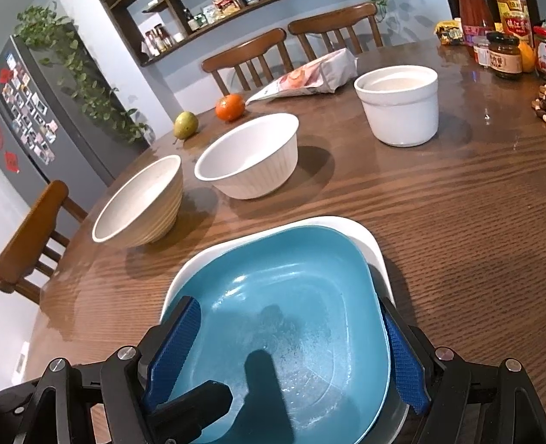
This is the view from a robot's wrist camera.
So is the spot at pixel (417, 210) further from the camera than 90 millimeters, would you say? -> yes
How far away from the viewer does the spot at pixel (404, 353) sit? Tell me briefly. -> Depth: 74 millimeters.
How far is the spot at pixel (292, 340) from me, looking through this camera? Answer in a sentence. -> It's roughly 128 millimeters from the lens.
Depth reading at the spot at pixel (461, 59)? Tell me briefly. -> Roughly 332 millimeters from the viewpoint.
